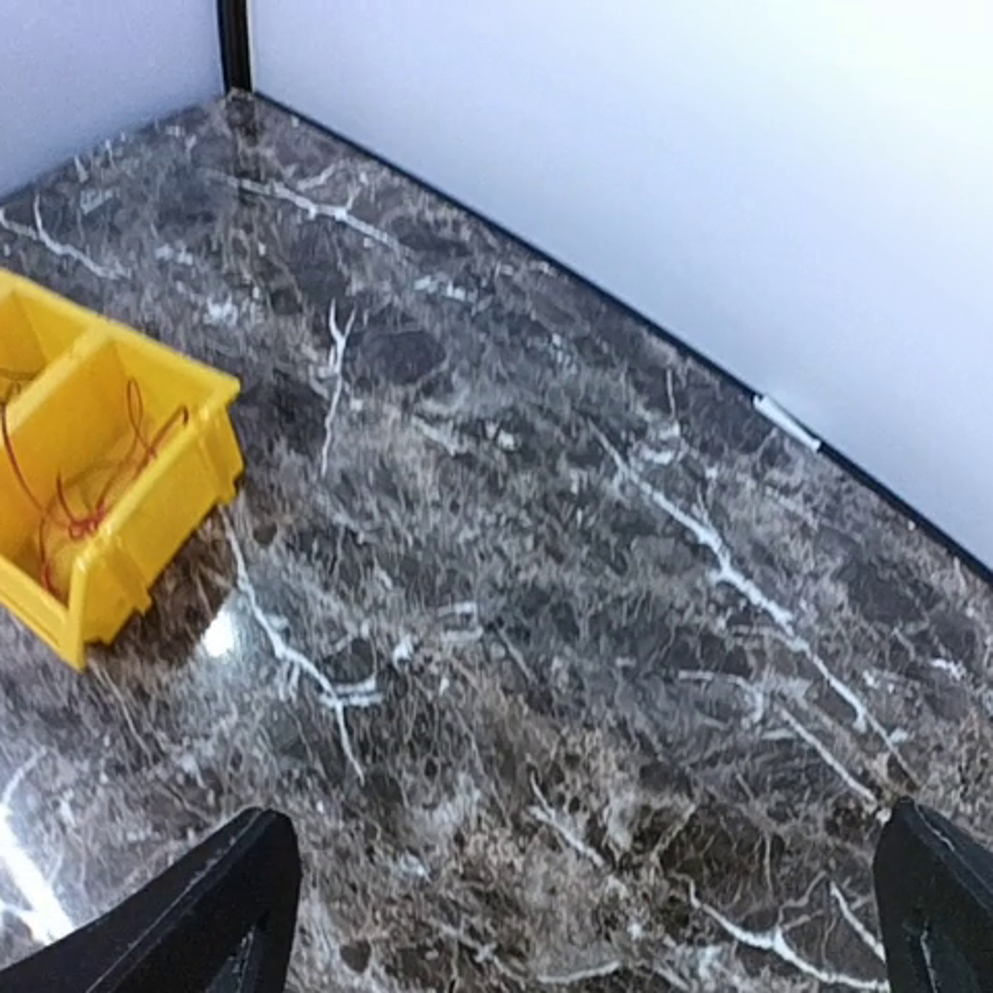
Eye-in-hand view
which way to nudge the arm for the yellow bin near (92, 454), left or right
left
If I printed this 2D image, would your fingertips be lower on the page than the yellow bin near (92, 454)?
yes
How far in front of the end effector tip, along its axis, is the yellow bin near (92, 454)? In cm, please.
29.6
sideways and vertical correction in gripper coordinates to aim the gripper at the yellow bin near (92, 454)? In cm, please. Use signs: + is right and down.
[-32.2, 5.3]
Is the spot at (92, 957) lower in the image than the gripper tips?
yes
